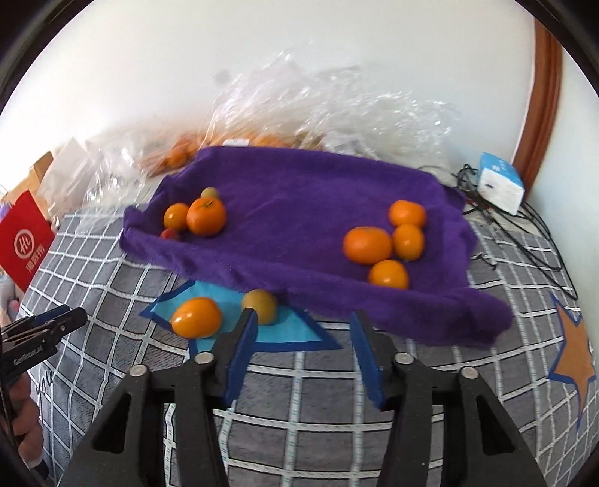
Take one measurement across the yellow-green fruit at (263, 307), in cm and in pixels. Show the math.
Actual size ≈ 2.9 cm
Opposite edges: (247, 293), (277, 319)
Apparent size = √((277 − 247)² + (319 − 293)²) = 40 px
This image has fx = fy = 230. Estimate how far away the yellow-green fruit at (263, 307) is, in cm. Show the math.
Depth = focal length × actual size / apparent size = 230 × 2.9 / 40 = 16.7 cm
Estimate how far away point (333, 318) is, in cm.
17.3
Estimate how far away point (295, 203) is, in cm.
26.2
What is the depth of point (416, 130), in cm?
30.8
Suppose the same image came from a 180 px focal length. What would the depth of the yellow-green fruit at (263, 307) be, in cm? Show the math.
Depth = focal length × actual size / apparent size = 180 × 2.9 / 40 = 13.1 cm
